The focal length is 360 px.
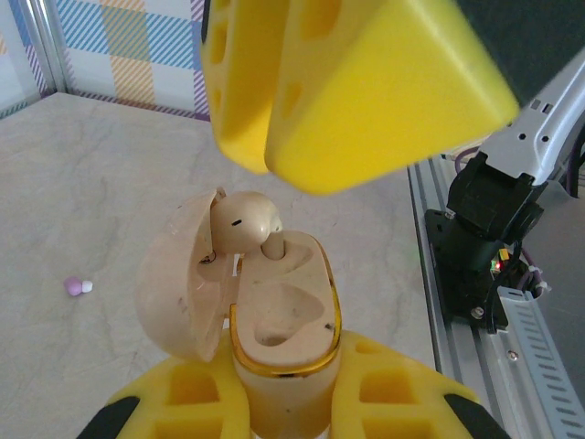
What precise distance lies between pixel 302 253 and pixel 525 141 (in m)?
0.34

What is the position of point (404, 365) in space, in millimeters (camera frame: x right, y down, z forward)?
(22, 28, 68)

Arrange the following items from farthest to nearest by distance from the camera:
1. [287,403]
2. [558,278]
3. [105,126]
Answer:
[105,126] → [558,278] → [287,403]

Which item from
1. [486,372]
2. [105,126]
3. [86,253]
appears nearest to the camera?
[486,372]

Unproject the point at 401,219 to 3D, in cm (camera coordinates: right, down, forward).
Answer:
(16.8, -0.1, 52.8)

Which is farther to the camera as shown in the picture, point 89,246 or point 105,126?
point 105,126

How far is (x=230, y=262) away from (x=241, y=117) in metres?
0.03

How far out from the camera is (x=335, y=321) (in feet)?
0.23

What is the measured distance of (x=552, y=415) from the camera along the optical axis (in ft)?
1.07

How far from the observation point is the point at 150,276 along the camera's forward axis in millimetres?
61

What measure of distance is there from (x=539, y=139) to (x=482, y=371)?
0.23m

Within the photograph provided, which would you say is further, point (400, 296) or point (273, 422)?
point (400, 296)

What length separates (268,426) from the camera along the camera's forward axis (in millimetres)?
68

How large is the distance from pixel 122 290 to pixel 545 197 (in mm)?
685

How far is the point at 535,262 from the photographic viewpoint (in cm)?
48.7

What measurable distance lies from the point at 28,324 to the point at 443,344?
0.41 meters

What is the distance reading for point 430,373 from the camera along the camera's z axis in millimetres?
66

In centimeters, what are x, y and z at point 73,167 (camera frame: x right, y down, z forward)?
(-31.8, -7.9, 52.9)

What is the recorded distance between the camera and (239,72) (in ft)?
0.26

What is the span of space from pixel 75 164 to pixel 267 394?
1.914 feet

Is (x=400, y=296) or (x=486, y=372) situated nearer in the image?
(x=486, y=372)

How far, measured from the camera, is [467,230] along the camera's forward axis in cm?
42.0

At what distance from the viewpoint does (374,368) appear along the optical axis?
0.222ft
